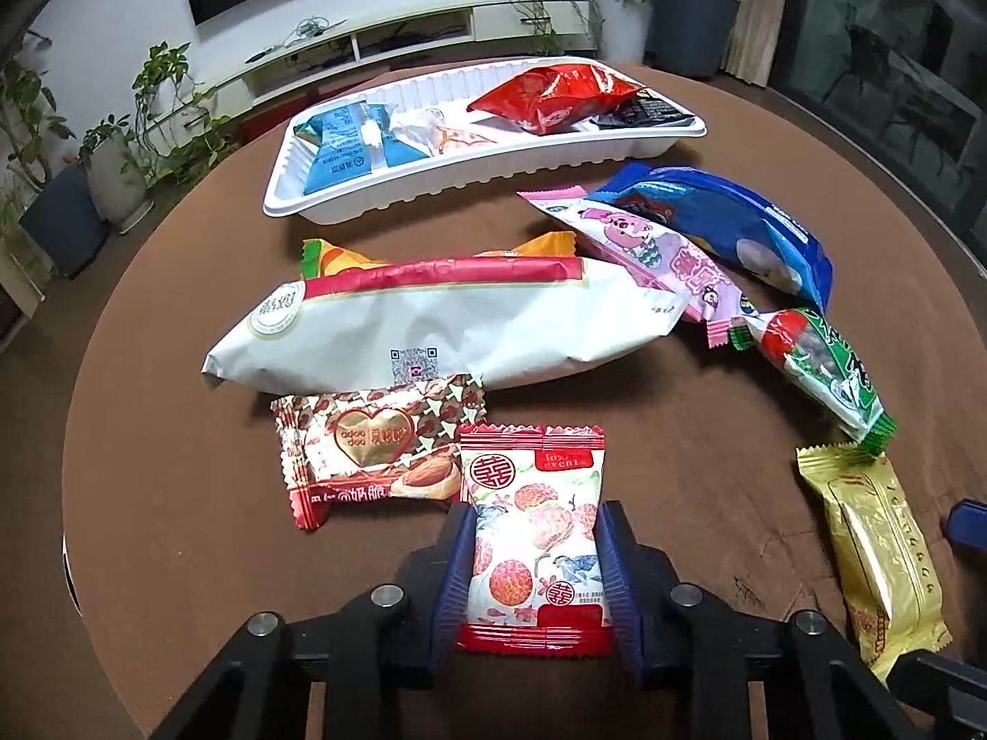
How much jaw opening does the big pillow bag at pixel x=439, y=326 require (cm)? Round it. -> It's about 4 cm across.
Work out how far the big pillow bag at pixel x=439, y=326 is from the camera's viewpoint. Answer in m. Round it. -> It's 0.14 m away.
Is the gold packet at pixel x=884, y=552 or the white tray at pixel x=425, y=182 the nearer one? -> That would be the gold packet.
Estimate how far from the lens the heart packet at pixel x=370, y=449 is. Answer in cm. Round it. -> Its depth is about 13 cm.
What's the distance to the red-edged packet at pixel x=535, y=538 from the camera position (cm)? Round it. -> About 11 cm.
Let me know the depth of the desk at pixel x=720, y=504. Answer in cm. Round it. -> Estimated at 14 cm.
